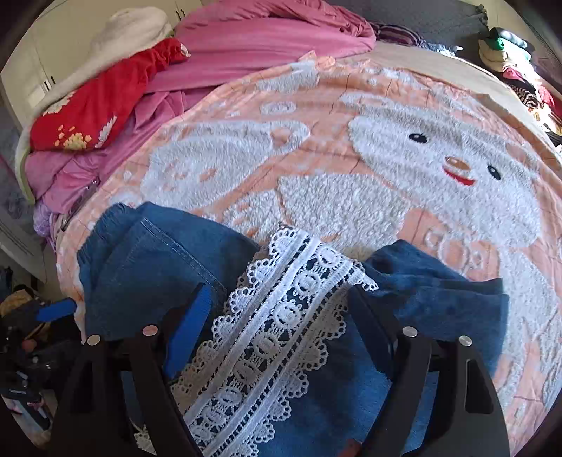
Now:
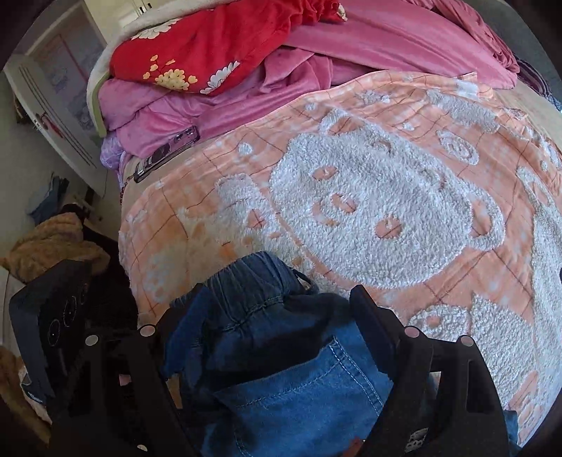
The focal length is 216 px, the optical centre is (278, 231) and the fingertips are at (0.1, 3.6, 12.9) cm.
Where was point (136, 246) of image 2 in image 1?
[67, 263]
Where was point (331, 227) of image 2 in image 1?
[172, 190]
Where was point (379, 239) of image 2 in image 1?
[201, 182]
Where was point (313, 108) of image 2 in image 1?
[167, 131]
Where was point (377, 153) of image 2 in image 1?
[201, 138]
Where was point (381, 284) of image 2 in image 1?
[202, 204]
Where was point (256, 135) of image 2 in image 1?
[131, 163]
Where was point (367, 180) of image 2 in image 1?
[194, 156]
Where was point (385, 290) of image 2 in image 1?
[205, 206]
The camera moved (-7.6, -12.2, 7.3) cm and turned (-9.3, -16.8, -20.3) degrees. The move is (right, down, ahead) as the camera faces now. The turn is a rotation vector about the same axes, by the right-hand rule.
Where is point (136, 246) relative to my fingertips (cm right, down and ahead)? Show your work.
Match in image 1: (67, 263)
Lens distortion: too large to triangulate
Depth ≈ 23.9 cm
Right of the camera ≈ -18.8 cm
Down from the camera ≈ 2.0 cm
From the fingertips = (right, down, depth) - fingertips = (-18.8, 2.0, 23.9) - (0.1, 3.6, 12.9) = (-18.9, -1.6, 11.0) cm
Between the fingers? no
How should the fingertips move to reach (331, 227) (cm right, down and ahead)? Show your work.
Match in image 1: (172, 190)
Lens distortion: too large to triangulate
Depth ≈ 18.9 cm
Right of the camera = (x - centre x) * depth / focal length = (331 - 278) * 18.9 / 216 = 4.6 cm
Down from the camera = (y - centre y) * depth / focal length = (227 - 231) * 18.9 / 216 = -0.3 cm
From the fingertips = (right, down, depth) - fingertips = (4.6, -0.3, 18.9) - (0.1, 3.6, 12.9) = (4.5, -3.9, 6.0) cm
Between the fingers? no
